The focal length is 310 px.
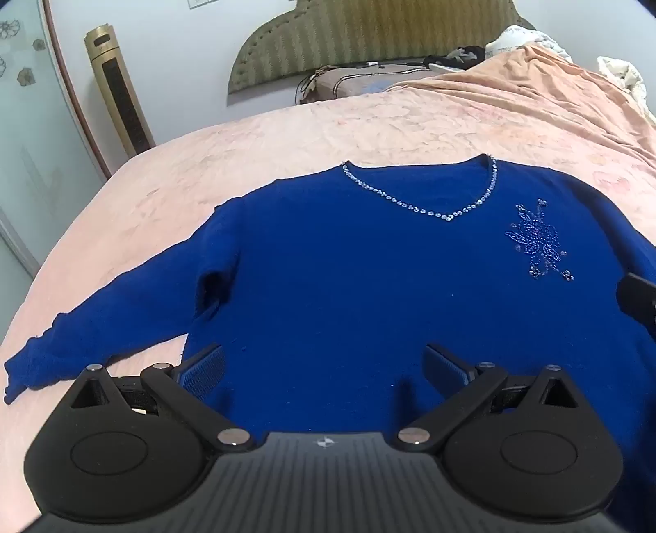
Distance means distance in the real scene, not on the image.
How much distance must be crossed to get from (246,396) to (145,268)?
0.580 ft

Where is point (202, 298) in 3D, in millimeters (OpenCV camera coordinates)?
(-92, 19, 218)

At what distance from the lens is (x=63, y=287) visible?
30.5 cm

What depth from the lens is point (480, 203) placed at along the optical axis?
10.81 inches

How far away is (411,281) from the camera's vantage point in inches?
8.66

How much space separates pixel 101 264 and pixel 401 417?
0.385 m

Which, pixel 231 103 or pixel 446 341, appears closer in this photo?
pixel 446 341

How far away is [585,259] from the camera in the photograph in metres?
0.200

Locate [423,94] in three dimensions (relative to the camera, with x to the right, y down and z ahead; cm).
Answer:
(22.6, -40.6, 58.8)

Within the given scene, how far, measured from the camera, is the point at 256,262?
0.254 m

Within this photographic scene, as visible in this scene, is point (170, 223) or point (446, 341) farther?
point (170, 223)

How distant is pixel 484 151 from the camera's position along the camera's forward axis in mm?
363

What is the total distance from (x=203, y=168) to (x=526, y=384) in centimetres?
51.5

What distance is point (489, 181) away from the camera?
302mm

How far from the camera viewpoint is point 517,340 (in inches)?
6.71

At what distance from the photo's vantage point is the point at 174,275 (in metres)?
0.254

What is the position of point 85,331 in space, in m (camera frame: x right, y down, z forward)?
(-0.225, 0.055, 0.219)

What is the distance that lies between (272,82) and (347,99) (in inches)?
33.27

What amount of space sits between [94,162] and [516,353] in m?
1.723

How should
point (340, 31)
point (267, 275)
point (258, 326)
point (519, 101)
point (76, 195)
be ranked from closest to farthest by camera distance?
point (258, 326), point (267, 275), point (519, 101), point (76, 195), point (340, 31)

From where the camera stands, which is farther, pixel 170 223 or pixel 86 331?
pixel 170 223

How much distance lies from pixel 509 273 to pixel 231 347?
217 millimetres

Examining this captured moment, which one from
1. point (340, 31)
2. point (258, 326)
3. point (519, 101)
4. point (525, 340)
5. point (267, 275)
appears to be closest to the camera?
point (525, 340)
